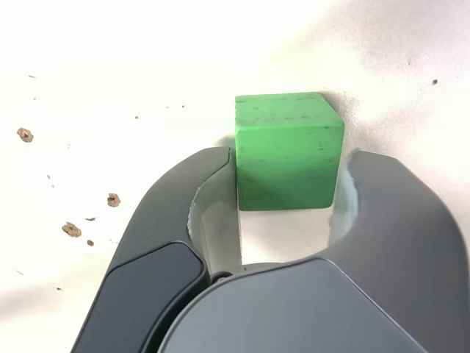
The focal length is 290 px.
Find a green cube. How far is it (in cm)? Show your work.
Pixel: (289, 132)
Opposite edges: (237, 153), (341, 149)
Apparent size = sqrt((341 - 237)^2 + (153 - 149)^2) = 104 px
Real size ≈ 3.8 cm
Depth = focal length * real size / apparent size = 290 * 3.8 / 104 = 10.6 cm
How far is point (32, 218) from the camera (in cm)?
17.7
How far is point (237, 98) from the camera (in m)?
0.132
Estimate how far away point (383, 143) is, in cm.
14.9
